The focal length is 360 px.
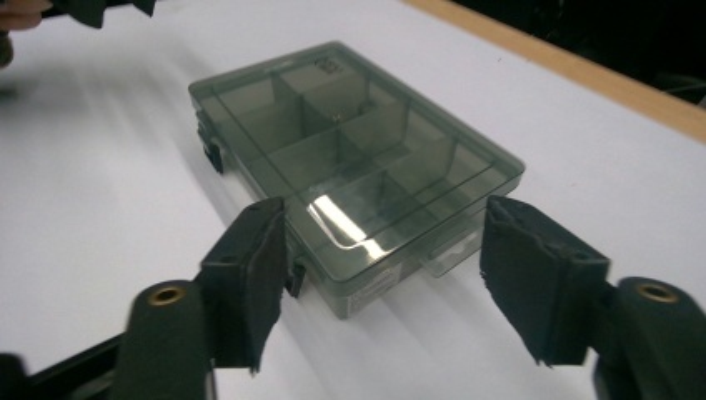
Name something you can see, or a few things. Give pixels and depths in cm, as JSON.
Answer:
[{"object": "box", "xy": [348, 157], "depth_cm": 23.4}]

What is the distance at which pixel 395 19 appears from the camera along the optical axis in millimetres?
464

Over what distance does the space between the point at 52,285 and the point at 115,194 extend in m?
0.072

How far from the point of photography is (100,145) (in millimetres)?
289

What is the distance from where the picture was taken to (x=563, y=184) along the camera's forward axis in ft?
0.876

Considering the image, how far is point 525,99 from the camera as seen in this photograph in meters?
0.339

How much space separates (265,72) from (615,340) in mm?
285

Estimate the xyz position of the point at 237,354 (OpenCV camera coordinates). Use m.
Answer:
(-0.022, 0.030, 0.070)

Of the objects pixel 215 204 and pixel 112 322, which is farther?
pixel 215 204

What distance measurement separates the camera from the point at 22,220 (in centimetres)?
23.8

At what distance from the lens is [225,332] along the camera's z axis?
0.069 metres

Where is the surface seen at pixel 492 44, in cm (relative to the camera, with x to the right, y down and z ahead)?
(16.2, -18.0, 41.7)

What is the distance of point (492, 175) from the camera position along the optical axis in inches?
8.45

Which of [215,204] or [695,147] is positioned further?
[695,147]

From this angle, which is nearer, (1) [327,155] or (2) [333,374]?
(2) [333,374]

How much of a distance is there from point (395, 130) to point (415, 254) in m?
0.119

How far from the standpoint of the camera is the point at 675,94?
152.2 cm

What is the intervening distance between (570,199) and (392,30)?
0.294 meters
